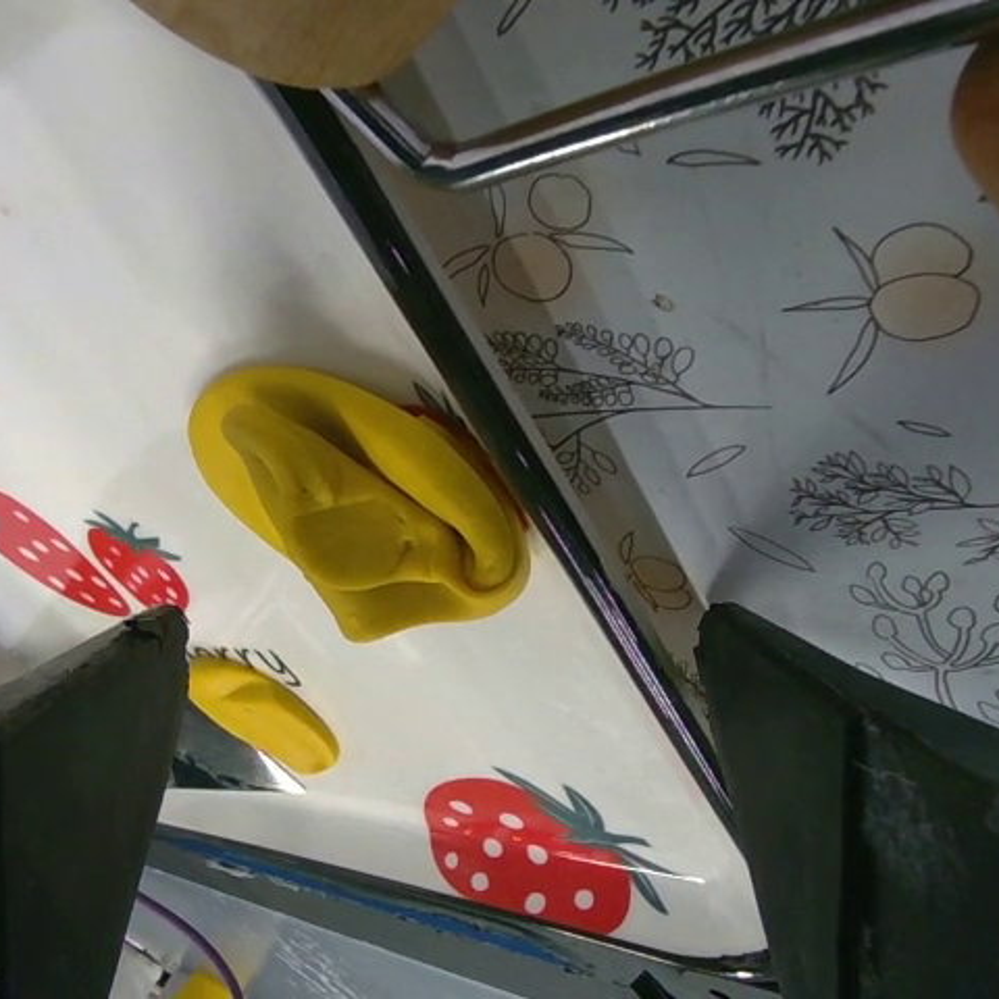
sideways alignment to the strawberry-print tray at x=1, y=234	Left by 0.080 m
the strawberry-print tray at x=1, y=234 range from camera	0.162 m
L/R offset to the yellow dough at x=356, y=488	Left by 0.013 m
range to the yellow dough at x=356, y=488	0.142 m
